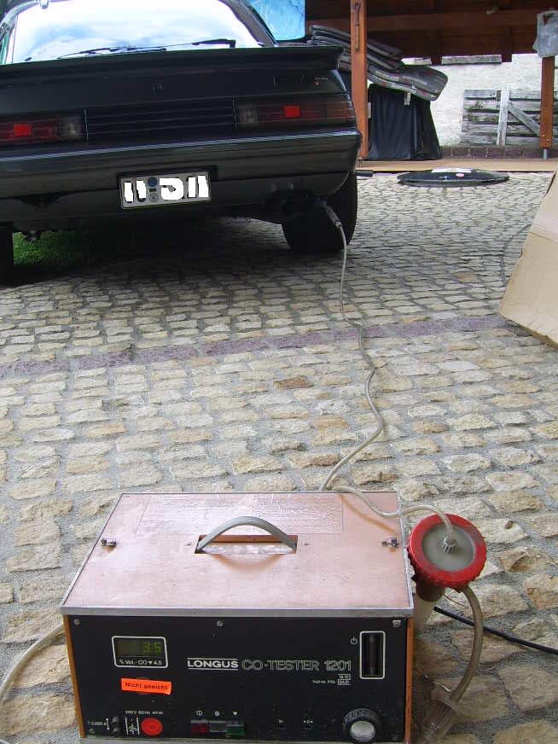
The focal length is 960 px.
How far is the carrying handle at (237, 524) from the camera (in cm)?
118.6
